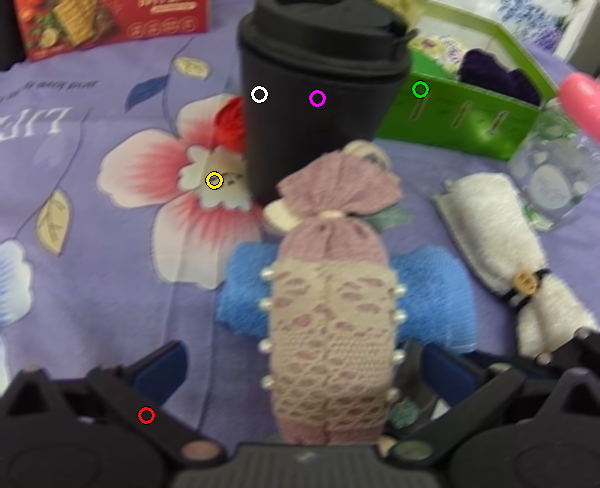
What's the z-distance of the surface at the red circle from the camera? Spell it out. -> Seven centimetres
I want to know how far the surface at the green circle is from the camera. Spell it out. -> Twenty-three centimetres
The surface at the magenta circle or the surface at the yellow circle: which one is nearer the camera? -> The surface at the magenta circle
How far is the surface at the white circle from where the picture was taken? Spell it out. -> Fifteen centimetres
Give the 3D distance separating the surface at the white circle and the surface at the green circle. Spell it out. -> Fourteen centimetres
